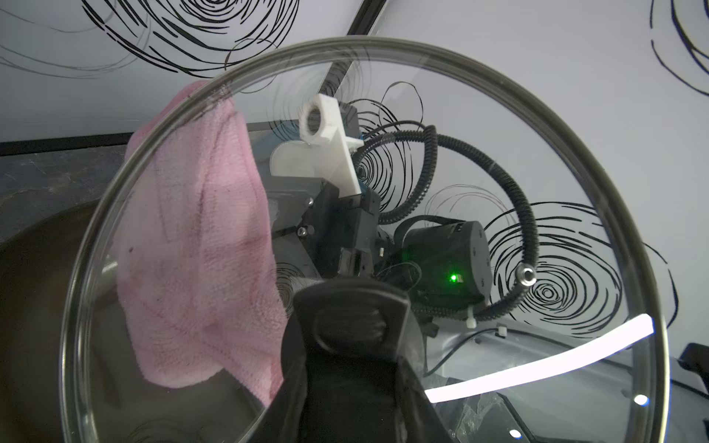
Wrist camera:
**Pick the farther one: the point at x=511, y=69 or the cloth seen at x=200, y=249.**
It would be the point at x=511, y=69.

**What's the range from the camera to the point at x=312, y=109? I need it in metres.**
Around 0.21 m.

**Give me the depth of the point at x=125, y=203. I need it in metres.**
About 0.14 m from the camera.

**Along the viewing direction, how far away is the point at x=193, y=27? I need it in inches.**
I'd say 15 in.

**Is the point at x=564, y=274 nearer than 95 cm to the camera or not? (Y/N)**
Y

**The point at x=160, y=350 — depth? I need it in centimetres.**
About 14 cm from the camera.

